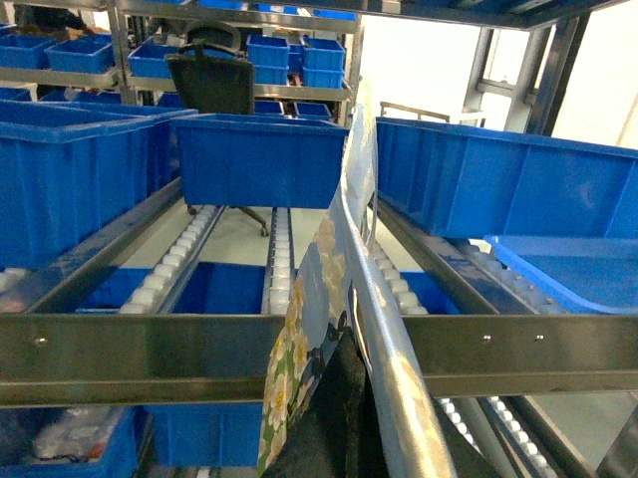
**What is the depth value of the spot at [401, 392]? [inches] A rough figure will do. Spell it out.**
three inches

**Find out if the spot at [58, 136] is farther than 30 inches from the camera**
nope

**Give the 3D distance separating the spot at [556, 96] and the spot at [401, 392]. [inches] A rough figure will do. Spell it out.**
forty-eight inches

